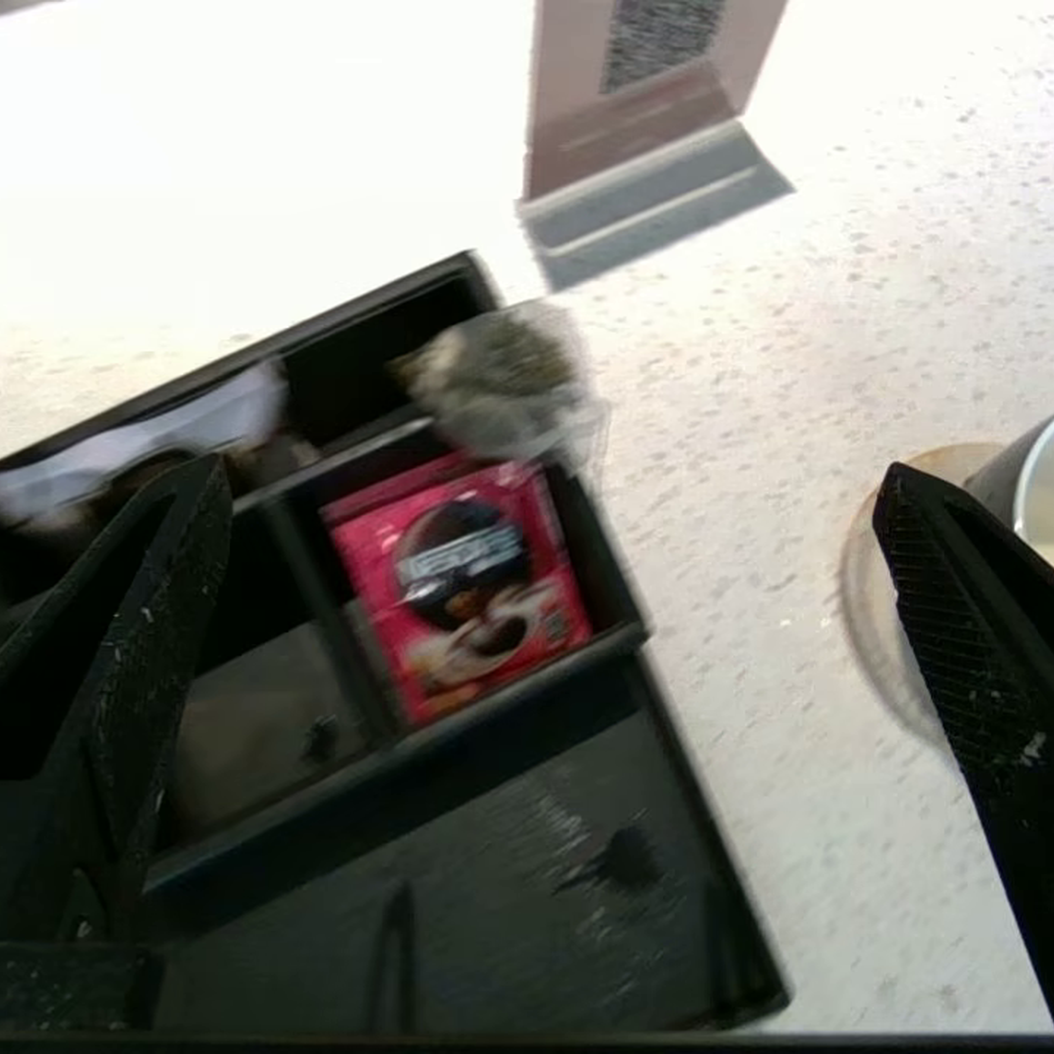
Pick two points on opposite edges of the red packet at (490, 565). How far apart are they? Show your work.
Actual size ≈ 6.3 cm
Edges: (369, 617), (559, 537)
Size in the image = √((559 - 369)² + (617 - 537)²) = 206 px
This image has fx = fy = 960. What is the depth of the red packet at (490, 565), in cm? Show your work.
Depth = focal length · actual size / size in the image = 960 · 6.3 / 206 = 29.4 cm
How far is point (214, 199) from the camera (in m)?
0.370
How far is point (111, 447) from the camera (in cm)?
24.8
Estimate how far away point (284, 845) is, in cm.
31.3
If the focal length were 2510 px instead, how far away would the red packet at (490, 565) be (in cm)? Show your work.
Depth = focal length · actual size / size in the image = 2510 · 6.3 / 206 = 76.8 cm
